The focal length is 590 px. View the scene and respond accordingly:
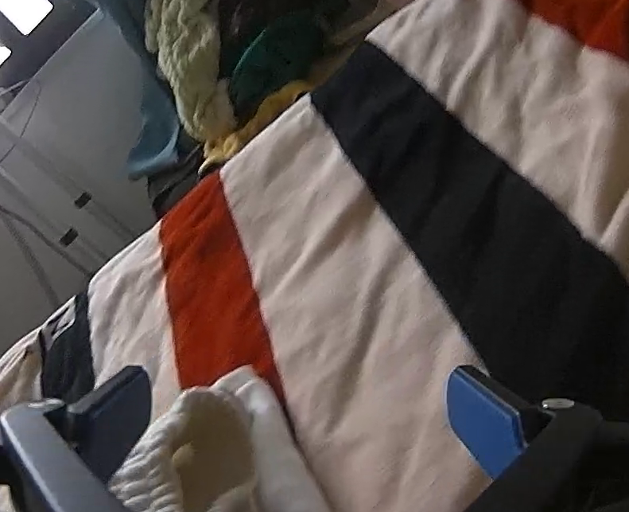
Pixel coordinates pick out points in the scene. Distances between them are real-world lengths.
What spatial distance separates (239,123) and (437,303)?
0.958m

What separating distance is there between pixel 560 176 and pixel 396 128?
6.44 inches

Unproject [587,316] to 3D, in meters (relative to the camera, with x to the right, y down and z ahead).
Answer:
(0.130, 0.029, 0.260)

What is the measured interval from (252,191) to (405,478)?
1.104ft

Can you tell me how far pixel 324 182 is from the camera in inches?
18.97

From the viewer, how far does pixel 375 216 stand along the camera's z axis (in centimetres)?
41.9

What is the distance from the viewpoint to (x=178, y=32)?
1216 millimetres

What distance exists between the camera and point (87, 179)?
1.611m

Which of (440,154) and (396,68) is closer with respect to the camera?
(440,154)

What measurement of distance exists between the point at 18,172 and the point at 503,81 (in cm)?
147.2

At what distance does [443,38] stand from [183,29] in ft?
2.875

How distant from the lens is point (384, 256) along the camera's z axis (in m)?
0.390

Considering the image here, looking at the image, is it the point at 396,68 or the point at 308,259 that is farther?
the point at 396,68

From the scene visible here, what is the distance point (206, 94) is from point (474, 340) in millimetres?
1029

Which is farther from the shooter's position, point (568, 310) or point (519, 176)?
point (519, 176)

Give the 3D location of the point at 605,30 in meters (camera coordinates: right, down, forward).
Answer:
(0.212, -0.161, 0.370)

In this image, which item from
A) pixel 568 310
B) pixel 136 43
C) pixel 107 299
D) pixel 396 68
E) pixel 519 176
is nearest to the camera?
pixel 568 310

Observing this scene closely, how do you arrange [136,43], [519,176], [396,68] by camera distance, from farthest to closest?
[136,43]
[396,68]
[519,176]

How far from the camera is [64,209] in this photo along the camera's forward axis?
156.2 centimetres

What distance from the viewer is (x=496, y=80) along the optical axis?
422mm

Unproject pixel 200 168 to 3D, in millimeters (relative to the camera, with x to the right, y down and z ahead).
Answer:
(-248, -191, 1268)

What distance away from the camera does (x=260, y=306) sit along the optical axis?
0.438 meters

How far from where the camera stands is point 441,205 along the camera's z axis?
385 mm
